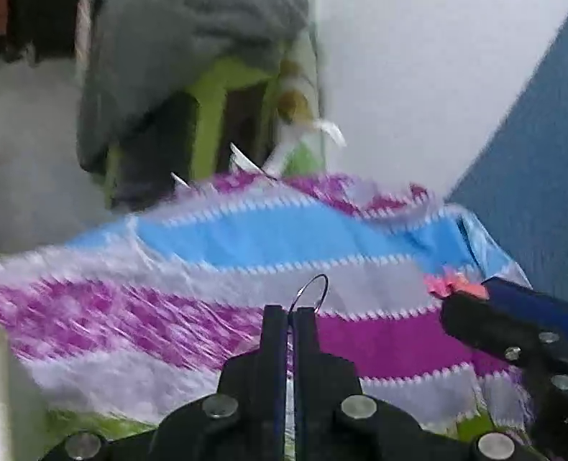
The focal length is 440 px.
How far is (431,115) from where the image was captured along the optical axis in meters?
0.601

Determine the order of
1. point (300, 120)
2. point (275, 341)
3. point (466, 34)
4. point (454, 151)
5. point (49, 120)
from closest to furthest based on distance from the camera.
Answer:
1. point (275, 341)
2. point (466, 34)
3. point (454, 151)
4. point (300, 120)
5. point (49, 120)

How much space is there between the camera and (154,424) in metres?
0.272

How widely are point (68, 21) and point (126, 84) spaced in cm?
88.5

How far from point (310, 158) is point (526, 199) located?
18.48 inches

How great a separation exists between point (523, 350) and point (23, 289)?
12.74 inches

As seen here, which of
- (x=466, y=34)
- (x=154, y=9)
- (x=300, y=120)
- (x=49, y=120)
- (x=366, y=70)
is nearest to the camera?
(x=466, y=34)

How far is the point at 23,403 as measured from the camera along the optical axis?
0.658ft

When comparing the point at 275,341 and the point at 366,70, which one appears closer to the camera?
the point at 275,341

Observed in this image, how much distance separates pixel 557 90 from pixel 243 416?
43.0 centimetres

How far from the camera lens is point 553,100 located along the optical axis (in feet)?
1.202

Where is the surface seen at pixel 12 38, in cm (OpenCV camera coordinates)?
(-99.6, -68.3, 128.1)

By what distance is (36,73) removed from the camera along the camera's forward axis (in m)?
1.300

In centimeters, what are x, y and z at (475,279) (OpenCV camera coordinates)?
(19.7, 5.3, 42.6)

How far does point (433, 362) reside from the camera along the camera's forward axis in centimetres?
37.5

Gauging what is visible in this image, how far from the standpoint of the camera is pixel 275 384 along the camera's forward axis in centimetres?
9.1

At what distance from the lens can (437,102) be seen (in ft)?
1.922

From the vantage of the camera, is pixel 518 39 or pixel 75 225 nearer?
pixel 518 39

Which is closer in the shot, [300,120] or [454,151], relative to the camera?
[454,151]

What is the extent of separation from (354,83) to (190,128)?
311mm

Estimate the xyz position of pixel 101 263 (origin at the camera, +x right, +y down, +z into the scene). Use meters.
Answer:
(-0.145, 0.028, 0.330)

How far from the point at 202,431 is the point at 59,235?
943mm

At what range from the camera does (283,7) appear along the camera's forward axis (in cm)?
63.3
